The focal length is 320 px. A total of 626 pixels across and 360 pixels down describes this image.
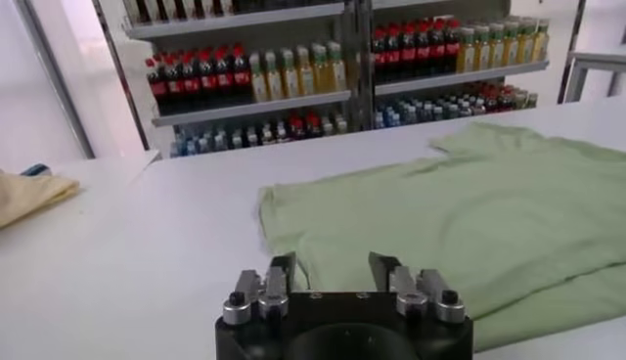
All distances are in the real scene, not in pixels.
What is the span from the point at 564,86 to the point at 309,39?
1230 millimetres

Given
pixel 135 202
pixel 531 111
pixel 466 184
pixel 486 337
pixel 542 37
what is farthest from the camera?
pixel 542 37

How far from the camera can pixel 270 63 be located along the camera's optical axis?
4.575 ft

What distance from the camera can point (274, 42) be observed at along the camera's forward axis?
163.7cm

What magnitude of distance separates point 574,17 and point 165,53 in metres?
1.850

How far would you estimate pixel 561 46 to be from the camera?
1548 mm

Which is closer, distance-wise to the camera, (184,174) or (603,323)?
(603,323)

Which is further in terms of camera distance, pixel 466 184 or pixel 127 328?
pixel 466 184

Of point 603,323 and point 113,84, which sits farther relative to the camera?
point 113,84

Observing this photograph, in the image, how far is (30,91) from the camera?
1.788 m

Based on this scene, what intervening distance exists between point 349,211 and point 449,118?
135.8 centimetres

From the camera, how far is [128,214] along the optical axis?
1.621ft

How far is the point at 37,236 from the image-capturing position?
46.7 centimetres

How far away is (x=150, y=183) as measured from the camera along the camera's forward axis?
59.0cm

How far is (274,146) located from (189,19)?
0.948 meters

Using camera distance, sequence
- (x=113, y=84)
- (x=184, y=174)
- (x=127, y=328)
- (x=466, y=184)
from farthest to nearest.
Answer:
1. (x=113, y=84)
2. (x=184, y=174)
3. (x=466, y=184)
4. (x=127, y=328)

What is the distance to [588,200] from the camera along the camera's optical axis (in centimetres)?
39.3

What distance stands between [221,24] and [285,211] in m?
1.143

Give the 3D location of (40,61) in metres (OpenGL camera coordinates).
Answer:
(-1.545, 0.702, -1.812)

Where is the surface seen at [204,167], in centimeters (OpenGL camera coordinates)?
(-21.1, 3.4, -62.9)

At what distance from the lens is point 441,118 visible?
1.569 meters

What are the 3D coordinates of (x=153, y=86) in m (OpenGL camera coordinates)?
(-0.683, 0.420, -1.366)

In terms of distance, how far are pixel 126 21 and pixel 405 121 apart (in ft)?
4.197
